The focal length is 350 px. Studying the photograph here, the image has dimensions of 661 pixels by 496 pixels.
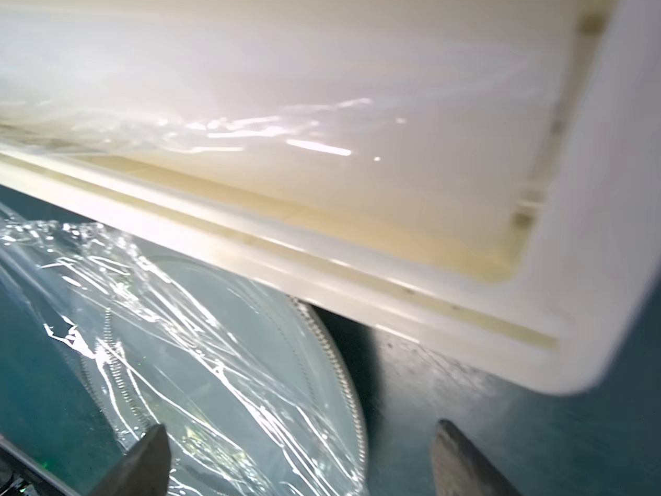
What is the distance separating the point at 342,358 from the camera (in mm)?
188

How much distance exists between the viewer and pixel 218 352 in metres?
0.215

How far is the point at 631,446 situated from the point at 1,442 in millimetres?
652

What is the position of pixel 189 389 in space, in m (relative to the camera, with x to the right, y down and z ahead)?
(-0.101, 0.094, 0.238)

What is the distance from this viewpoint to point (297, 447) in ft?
0.693

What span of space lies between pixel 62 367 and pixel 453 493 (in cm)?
36.3

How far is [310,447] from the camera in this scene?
8.11 inches

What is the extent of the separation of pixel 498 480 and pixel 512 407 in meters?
0.101

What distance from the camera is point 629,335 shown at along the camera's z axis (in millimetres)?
141

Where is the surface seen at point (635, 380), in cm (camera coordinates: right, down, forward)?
(11.3, 4.7, 14.5)

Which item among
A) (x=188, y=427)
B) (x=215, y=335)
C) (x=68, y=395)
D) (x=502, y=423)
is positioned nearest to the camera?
(x=502, y=423)

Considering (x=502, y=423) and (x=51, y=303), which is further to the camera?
(x=51, y=303)

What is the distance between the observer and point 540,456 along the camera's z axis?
0.166 m

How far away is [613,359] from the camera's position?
5.72 inches

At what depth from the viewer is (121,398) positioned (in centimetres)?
27.9

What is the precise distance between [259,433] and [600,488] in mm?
172

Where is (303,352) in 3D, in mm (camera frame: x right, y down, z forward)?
(-15, 51, 183)

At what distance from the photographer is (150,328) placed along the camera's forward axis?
0.235 meters

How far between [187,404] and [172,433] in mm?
42

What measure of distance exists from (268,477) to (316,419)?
0.073 meters

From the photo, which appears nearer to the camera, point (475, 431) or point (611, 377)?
point (611, 377)

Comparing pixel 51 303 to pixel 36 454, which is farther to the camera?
pixel 36 454

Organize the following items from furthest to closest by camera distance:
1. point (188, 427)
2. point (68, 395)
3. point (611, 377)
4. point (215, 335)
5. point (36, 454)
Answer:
point (36, 454) → point (68, 395) → point (188, 427) → point (215, 335) → point (611, 377)
